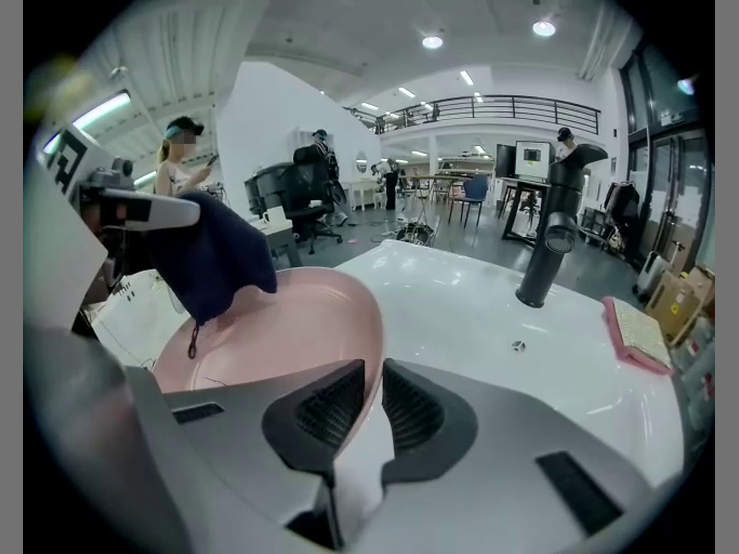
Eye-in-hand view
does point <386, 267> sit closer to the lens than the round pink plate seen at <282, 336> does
no
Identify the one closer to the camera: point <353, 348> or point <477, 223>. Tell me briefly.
Of point <353, 348> and point <477, 223>, the camera is closer to point <353, 348>.
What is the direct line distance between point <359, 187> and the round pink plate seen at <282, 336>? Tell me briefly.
The distance separating point <359, 187> and the round pink plate seen at <282, 336> is roughly 4.30 m.
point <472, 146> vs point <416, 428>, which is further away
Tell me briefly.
For point <472, 146> versus point <416, 428>, the deeper object is point <472, 146>.
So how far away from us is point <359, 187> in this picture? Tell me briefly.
The z-distance from the camera to point <359, 187> is 3.75 m.
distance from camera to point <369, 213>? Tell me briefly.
In camera coordinates, point <369, 213> has a depth of 3.46 m.
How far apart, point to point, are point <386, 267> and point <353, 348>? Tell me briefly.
As the crow flies, point <386, 267> to point <353, 348> is 0.18 m.
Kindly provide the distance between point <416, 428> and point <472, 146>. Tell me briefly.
The actual distance between point <416, 428> and point <472, 146> is close to 5.97 m.
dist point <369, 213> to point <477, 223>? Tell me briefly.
Taking depth into account, point <369, 213> and point <477, 223> are 2.18 m apart.
